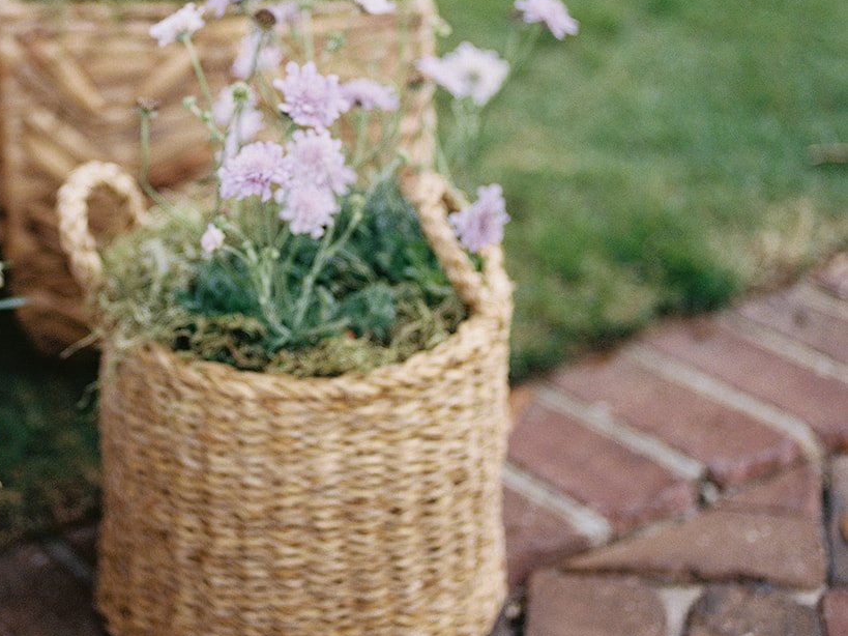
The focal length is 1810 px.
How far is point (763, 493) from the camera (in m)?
1.971
